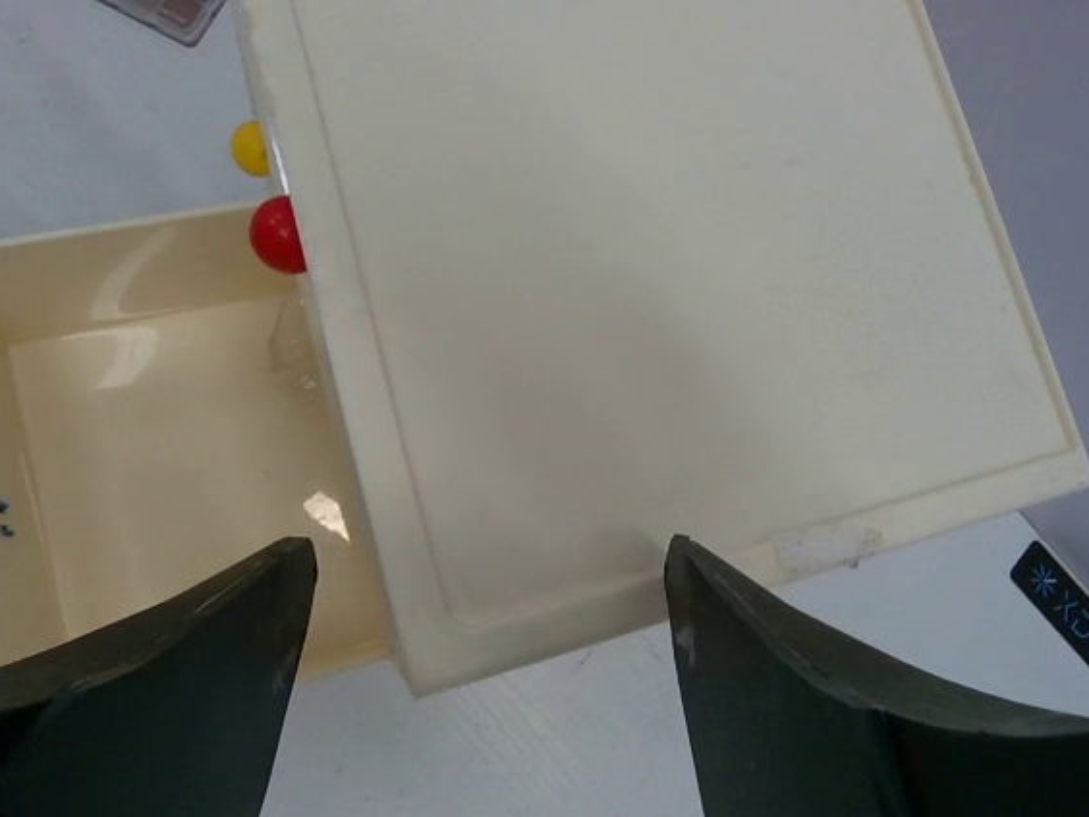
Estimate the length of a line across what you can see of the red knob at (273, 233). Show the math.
Physical size: about 1.7 cm
Opposite edges: (265, 201), (283, 271)
Apparent size = sqrt((283 - 265)^2 + (271 - 201)^2) = 72 px
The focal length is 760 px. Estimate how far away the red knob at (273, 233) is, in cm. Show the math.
Distance = focal length * physical size / apparent size = 760 * 1.7 / 72 = 17.9 cm
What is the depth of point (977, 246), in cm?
18.7
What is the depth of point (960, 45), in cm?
31.6
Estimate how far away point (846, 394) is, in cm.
17.1
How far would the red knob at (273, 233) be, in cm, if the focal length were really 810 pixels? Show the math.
Distance = focal length * physical size / apparent size = 810 * 1.7 / 72 = 19.1 cm
